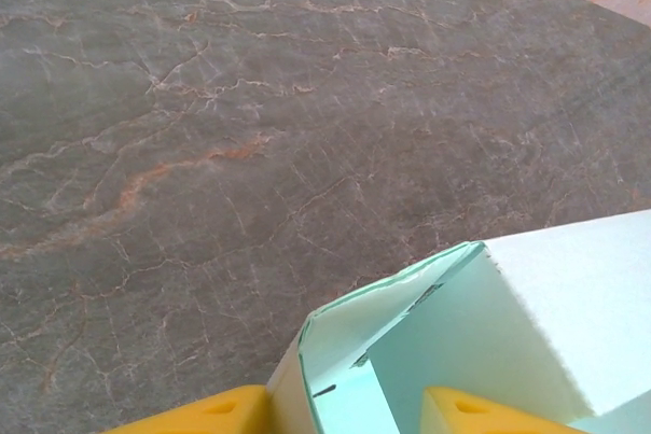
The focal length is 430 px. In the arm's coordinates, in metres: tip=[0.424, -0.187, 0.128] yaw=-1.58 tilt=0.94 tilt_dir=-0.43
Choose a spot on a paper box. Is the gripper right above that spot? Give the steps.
Paper box: at (558, 323)
Spot straight below the gripper: (222, 412)
Gap right in the picture ≈ 0.027 m
Gap up in the picture ≈ 0.014 m
Picture right, in the arm's axes = (cos(yaw), sin(yaw)) = (cos(-1.58), sin(-1.58)) = (-0.009, -1.000)
Picture up, in the arm's axes = (-sin(yaw), cos(yaw)) = (1.000, -0.009)
Move = gap right × picture right + gap up × picture up = 0.027 × (-0.009, -1.000) + 0.014 × (1.000, -0.009) = (0.014, -0.027) m
New position = tip + move = (0.424, -0.187) + (0.014, -0.027) = (0.438, -0.214) m
Length of the move = √(0.014² + (-0.027)²) = 0.030 m
Lined up (within 0.02 m)? 0.030 ≥ 0.02, so no
